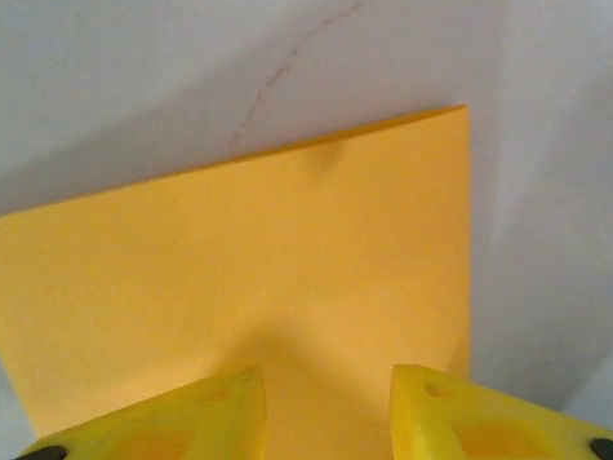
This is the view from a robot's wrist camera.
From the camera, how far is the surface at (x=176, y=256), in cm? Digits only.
9.6
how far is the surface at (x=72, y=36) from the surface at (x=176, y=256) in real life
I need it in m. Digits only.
0.041
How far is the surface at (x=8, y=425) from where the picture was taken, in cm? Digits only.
9.5
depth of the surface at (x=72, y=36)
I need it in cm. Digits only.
7.6
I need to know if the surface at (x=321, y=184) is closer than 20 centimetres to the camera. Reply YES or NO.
YES.
